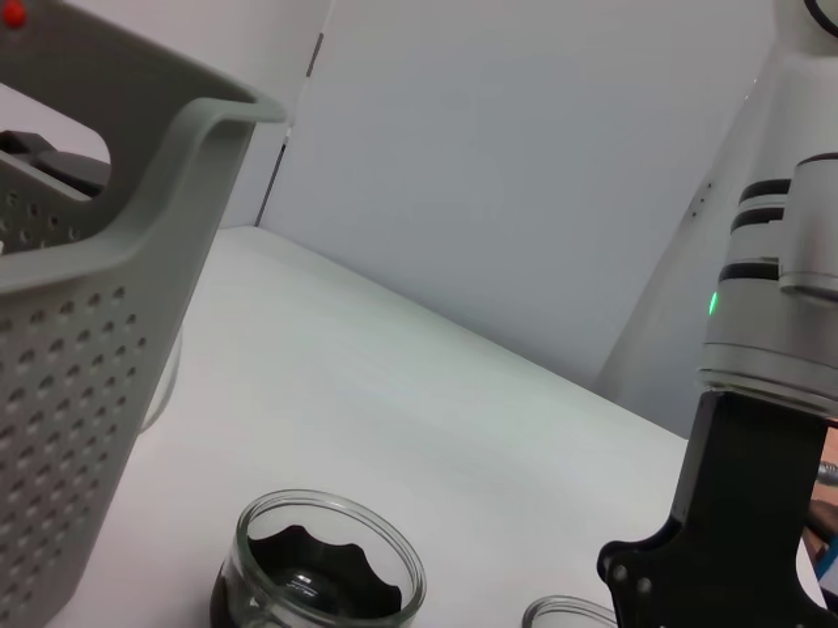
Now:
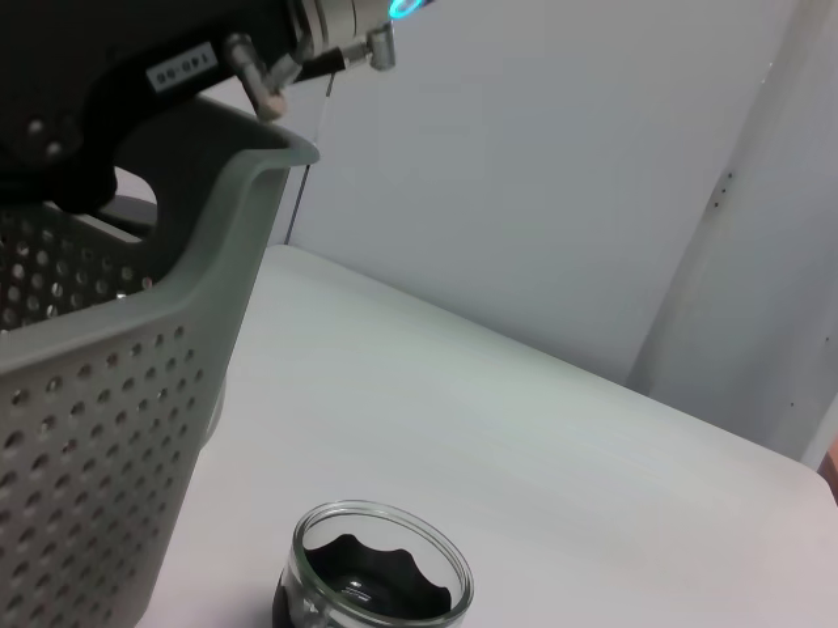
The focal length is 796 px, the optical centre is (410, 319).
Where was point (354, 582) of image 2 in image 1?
[300, 576]
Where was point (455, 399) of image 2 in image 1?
[419, 394]
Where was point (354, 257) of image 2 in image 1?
[325, 244]
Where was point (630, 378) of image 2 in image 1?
[597, 383]
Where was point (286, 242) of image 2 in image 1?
[255, 224]
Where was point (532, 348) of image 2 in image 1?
[500, 347]
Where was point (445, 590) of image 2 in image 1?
[396, 589]
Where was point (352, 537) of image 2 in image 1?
[302, 528]
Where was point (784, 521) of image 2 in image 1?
hidden
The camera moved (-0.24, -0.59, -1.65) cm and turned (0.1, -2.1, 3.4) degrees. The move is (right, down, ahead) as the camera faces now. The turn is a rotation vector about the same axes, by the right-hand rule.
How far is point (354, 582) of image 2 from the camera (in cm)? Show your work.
In image 1: (300, 576)
Lens distortion: small
Corrected for the turn = (300, 576) rotated by (-0.1, 2.1, -3.4) degrees = (345, 582)
Disparity in x = 345 - 354 = -9 px, too small to triangulate
Depth ≈ 34.7 cm
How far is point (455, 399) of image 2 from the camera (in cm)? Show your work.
In image 1: (419, 394)
Lens distortion: small
Corrected for the turn = (419, 394) rotated by (-0.1, 2.1, -3.4) degrees = (453, 394)
Disparity in y = 394 - 399 = -5 px, too small to triangulate
Depth ≈ 60.5 cm
